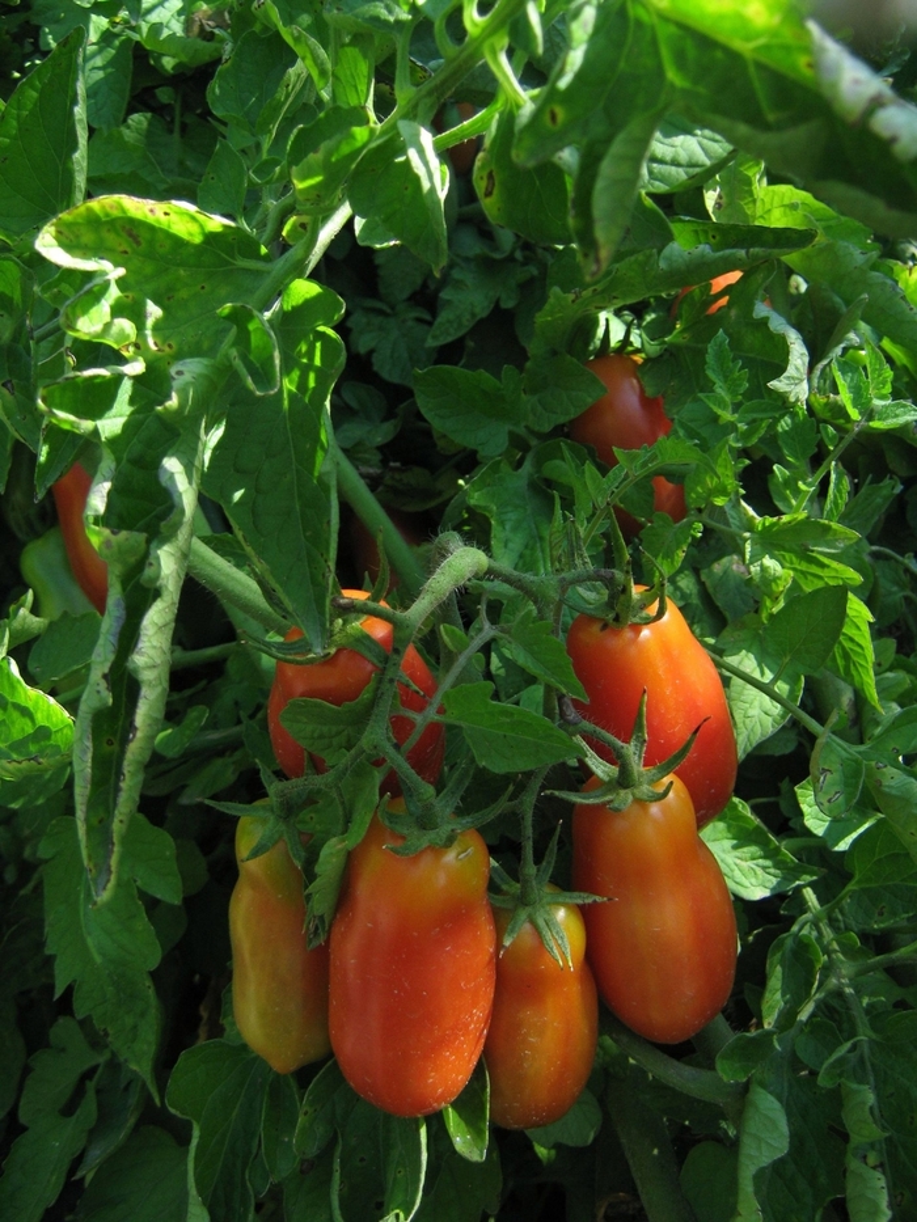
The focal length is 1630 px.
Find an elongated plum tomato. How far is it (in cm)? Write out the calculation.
Location: (413, 969)
Opposite edges: (402, 807), (402, 1113)
Apparent size = 1113 - 807 = 306 px
True size: about 7.5 cm
Depth = focal length * true size / apparent size = 1630 * 7.5 / 306 = 40.0 cm
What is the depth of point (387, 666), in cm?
38.2
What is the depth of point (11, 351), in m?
0.42
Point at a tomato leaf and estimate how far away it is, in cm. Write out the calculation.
Location: (505, 731)
Opposite edges: (443, 701), (575, 757)
Apparent size = sqrt((575 - 443)^2 + (757 - 701)^2) = 143 px
True size: about 3.2 cm
Depth = focal length * true size / apparent size = 1630 * 3.2 / 143 = 36.5 cm
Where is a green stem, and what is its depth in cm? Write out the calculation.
Location: (377, 524)
Opposite edges: (334, 447), (419, 591)
Apparent size = sqrt((419 - 334)^2 + (591 - 447)^2) = 167 px
True size: about 5.0 cm
Depth = focal length * true size / apparent size = 1630 * 5.0 / 167 = 48.8 cm
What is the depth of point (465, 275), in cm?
52.7
